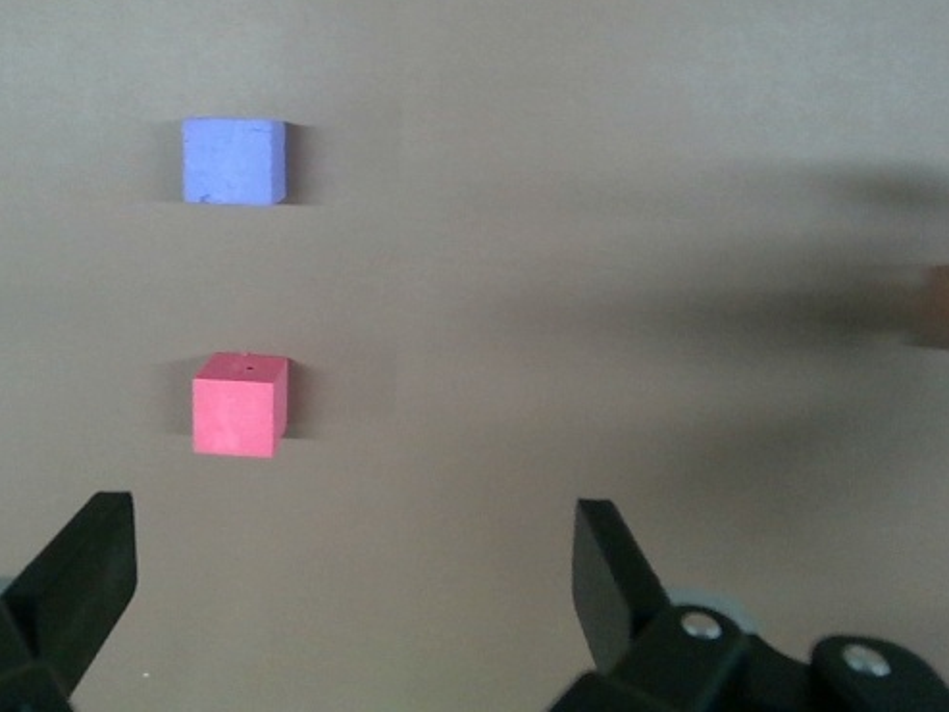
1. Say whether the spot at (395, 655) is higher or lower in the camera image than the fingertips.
lower
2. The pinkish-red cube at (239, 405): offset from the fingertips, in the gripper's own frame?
left 0.110 m, then down 0.079 m, then forward 0.379 m
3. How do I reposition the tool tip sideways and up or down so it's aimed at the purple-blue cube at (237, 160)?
left 0.104 m, then up 0.098 m
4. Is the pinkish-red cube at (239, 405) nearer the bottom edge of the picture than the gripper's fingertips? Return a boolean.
false
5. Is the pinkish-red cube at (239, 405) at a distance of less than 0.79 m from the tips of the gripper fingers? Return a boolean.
true
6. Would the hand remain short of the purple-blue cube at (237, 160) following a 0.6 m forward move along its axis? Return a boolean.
false
